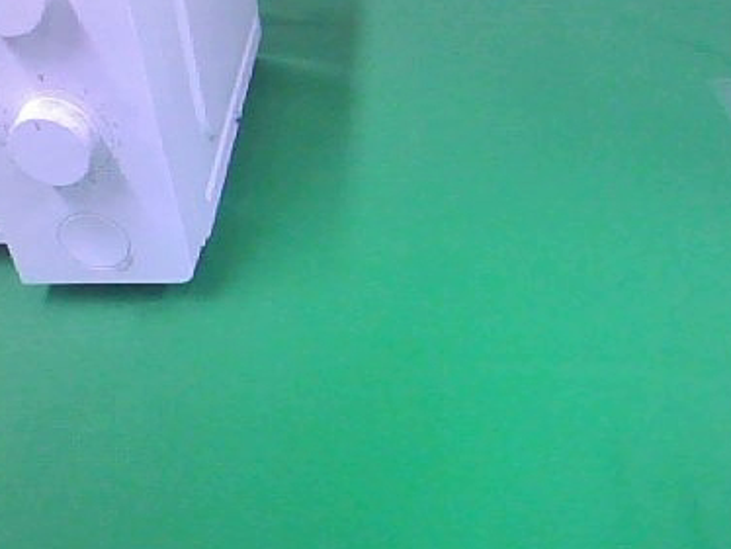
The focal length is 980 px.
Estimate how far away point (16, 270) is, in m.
0.553
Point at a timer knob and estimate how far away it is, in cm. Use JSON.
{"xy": [53, 143], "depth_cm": 44.0}
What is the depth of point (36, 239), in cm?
49.9
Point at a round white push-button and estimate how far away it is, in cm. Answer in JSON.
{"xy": [92, 237], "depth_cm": 49.6}
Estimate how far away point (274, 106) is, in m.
0.666
